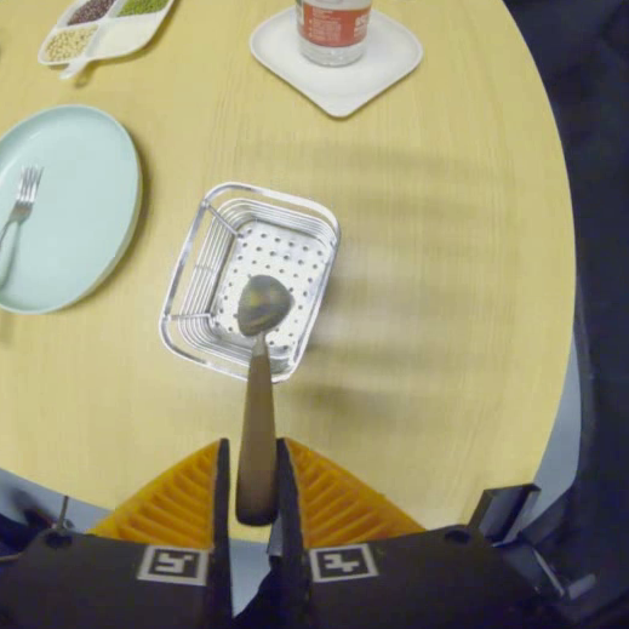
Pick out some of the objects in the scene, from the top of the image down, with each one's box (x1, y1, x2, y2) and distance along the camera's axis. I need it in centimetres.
1. white square plate: [250, 6, 423, 118]; 28.8 cm
2. white divided tray: [160, 183, 339, 382]; 28.2 cm

